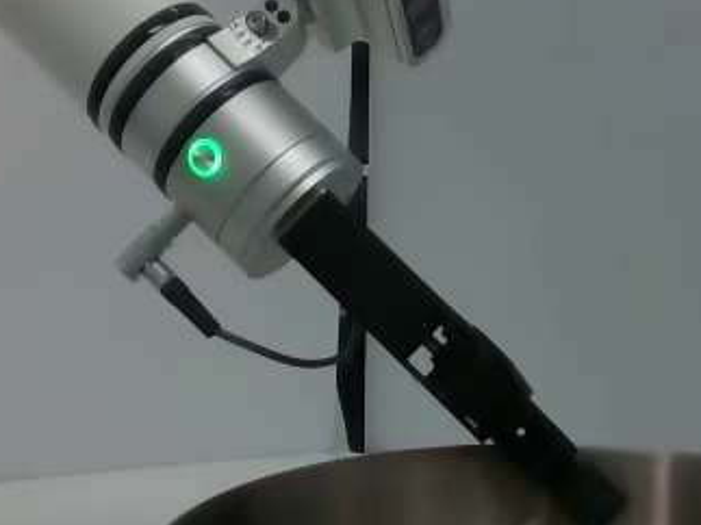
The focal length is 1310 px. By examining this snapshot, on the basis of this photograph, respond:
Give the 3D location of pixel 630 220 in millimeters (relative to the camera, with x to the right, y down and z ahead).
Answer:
(168, -25, 782)

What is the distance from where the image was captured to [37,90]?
895 millimetres

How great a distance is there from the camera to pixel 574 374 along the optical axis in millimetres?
824

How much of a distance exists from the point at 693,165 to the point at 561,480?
1.121 ft

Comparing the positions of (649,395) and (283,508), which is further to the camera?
(649,395)

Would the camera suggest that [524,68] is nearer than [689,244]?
No

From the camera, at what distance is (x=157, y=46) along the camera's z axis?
466mm

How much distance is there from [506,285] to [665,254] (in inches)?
5.66

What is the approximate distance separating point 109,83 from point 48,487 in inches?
19.34

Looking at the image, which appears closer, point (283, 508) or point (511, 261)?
point (283, 508)

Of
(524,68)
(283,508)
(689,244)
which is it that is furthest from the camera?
(524,68)

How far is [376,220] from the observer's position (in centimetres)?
100.4

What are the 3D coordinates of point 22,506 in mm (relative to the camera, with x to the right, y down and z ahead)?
(-205, 153, 832)

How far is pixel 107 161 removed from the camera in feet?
3.037

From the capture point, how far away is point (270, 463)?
99.7 cm

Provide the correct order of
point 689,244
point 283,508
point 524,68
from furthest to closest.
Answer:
point 524,68
point 689,244
point 283,508

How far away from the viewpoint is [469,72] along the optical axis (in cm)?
91.0

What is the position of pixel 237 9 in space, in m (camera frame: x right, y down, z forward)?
(-0.082, -0.185, 0.970)

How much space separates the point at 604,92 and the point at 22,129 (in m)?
0.386

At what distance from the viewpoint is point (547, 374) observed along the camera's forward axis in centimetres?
84.5

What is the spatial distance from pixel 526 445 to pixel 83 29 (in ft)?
0.701

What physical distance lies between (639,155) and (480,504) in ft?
1.223

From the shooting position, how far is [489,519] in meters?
0.456
